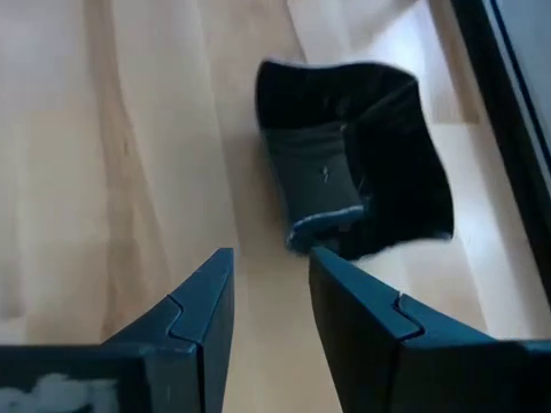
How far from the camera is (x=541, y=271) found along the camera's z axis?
0.235 m

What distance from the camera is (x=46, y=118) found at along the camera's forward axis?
150 millimetres

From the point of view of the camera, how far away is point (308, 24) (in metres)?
0.217

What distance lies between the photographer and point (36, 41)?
15.6 cm

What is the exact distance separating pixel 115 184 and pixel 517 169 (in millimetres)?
237

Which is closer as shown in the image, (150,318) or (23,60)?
(150,318)

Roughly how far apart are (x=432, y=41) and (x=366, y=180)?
0.125 meters

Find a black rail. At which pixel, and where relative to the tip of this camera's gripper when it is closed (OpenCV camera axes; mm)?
(522, 126), offset (151, -67, 132)

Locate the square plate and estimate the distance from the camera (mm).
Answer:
[356, 155], 200 mm

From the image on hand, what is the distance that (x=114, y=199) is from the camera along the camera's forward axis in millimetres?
153

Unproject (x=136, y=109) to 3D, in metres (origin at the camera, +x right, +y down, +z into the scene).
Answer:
(-0.064, -0.045, 0.166)

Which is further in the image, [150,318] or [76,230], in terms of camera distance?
[76,230]

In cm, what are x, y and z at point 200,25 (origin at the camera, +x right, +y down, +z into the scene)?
(-3.9, -9.4, 19.0)

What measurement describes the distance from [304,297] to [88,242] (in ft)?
0.320

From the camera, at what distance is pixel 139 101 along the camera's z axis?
6.59 inches

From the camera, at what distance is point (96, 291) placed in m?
0.142

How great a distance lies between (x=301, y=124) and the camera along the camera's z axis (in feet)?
0.620

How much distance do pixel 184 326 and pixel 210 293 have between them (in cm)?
1.4

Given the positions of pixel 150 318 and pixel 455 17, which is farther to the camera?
pixel 455 17
